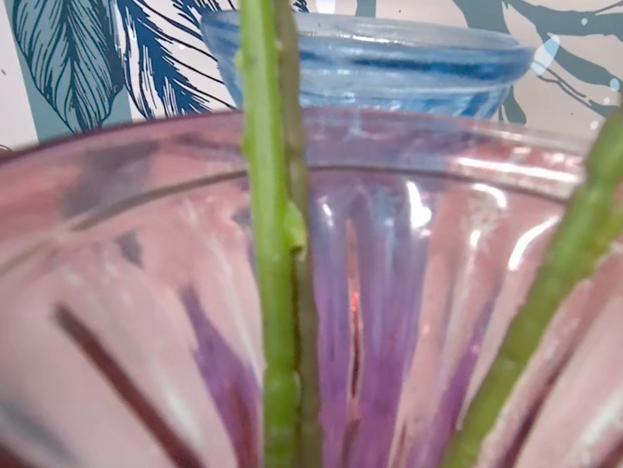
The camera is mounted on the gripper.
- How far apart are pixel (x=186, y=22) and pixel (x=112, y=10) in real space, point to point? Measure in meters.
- Approximately 0.06 m.
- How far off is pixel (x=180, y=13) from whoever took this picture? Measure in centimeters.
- Approximately 39 cm.
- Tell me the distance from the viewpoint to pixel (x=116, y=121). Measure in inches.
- Approximately 16 in.
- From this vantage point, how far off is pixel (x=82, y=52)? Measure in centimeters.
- Approximately 39 cm.
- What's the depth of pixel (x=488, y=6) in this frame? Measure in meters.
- Approximately 0.39 m.
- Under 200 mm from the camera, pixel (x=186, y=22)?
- No.
